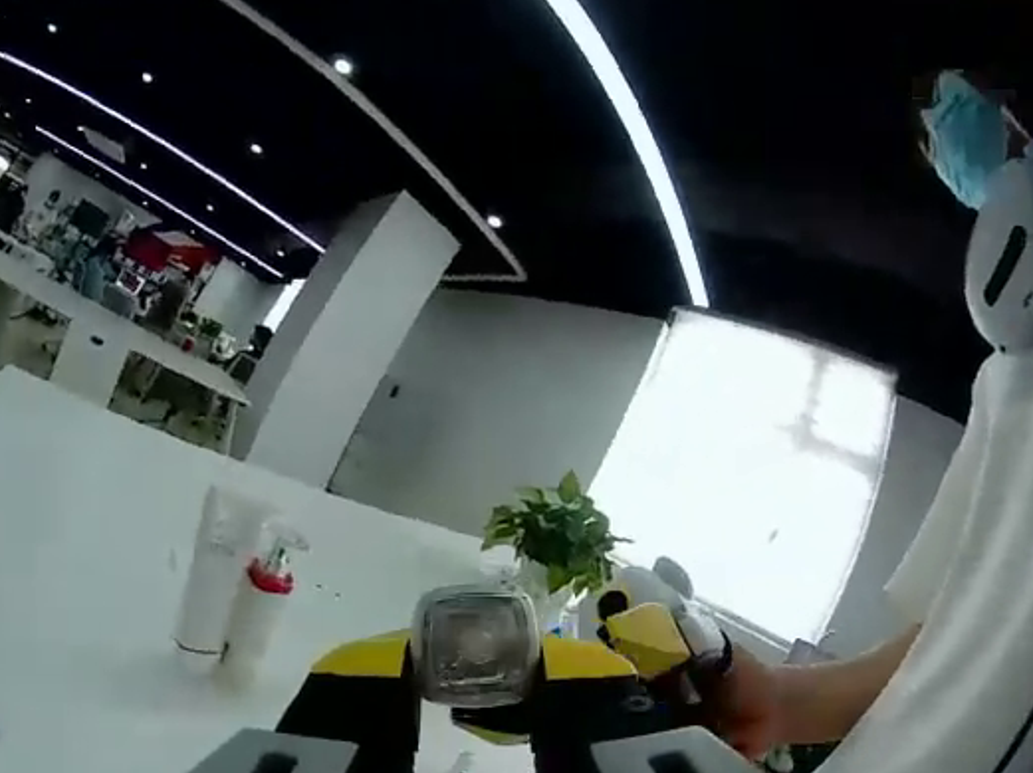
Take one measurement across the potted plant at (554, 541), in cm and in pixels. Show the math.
True size: about 26.4 cm
Endpoints: (520, 569), (596, 509)
Size in the image = sqrt((596 - 520)^2 + (569 - 509)^2) = 97 px
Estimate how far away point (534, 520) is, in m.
1.103
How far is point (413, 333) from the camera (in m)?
4.059
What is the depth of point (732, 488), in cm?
204.1
